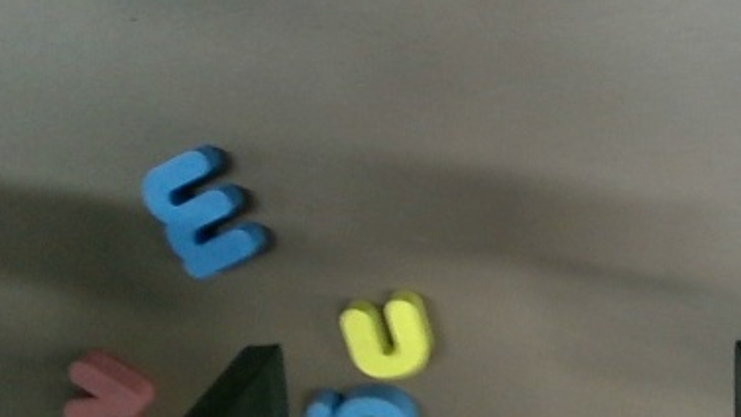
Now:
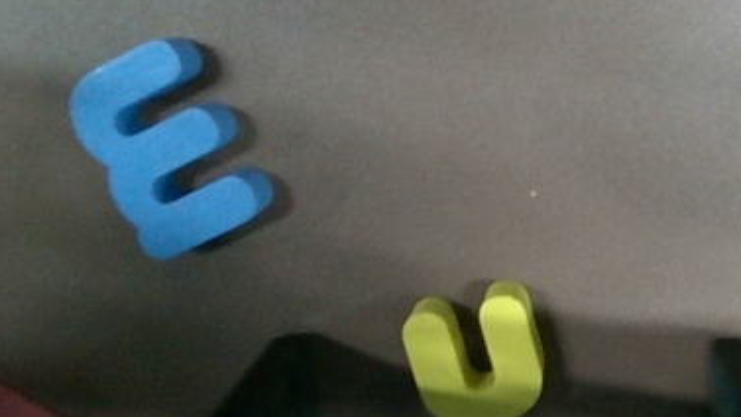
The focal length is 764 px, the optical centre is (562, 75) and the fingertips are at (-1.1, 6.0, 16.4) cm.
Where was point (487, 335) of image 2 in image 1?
[391, 323]
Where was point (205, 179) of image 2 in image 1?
[222, 230]
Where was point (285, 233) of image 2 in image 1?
[272, 260]
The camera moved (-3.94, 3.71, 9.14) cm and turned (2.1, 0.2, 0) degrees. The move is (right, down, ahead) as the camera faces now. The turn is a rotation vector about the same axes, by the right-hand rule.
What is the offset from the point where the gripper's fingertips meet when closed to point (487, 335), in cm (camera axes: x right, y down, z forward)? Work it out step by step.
Same point in image 1: (391, 323)
Lens distortion: small
Corrected for the turn = (391, 323) rotated by (-2.1, -0.2, 0) degrees = (386, 355)
Shift in x = 386 - 487 = -101 px
Pixels from centre = 386 - 562 = -176 px
Depth = (focal length × move right - pixels from centre × move ahead) / shift = (764 × (-3.94) - (-176) × 9.14) / (-101) = (-3010.16 - (-1608.64)) / (-101) = -1401.52 / (-101) = 13.9 cm
Right of the camera = (x - centre x) × depth / focal length = (487 - 562) × 13.9 / 764 = -1.4 cm
Down from the camera = (y - centre y) × depth / focal length = (335 - 75) × 13.9 / 764 = 4.7 cm
From the fingertips = (right, down, depth) - fingertips = (-1.4, 4.7, 13.9) - (-1.1, 6.0, 16.4) = (-0.3, -1.3, -2.5) cm
Would closing now pinch that exact spot? maybe
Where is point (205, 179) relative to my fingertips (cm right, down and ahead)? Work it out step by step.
Same point in image 1: (222, 230)
Lens distortion: small
Corrected for the turn = (222, 230) rotated by (-2.1, -0.2, 0) degrees = (216, 260)
Shift in y = 260 - 179 = 81 px
Pixels from centre = 260 - 75 = 185 px
Depth = (focal length × move down - pixels from centre × move ahead) / shift = (764 × 3.71 - 185 × 9.14) / 81 = (2834.44 - 1690.9) / 81 = 1143.54 / 81 = 14.1 cm
Right of the camera = (x - centre x) × depth / focal length = (205 - 562) × 14.1 / 764 = -6.6 cm
Down from the camera = (y - centre y) × depth / focal length = (179 - 75) × 14.1 / 764 = 1.9 cm
From the fingertips = (right, down, depth) - fingertips = (-6.6, 1.9, 14.1) - (-1.1, 6.0, 16.4) = (-5.5, -4.1, -2.3) cm
Would closing now pinch that exact spot? no
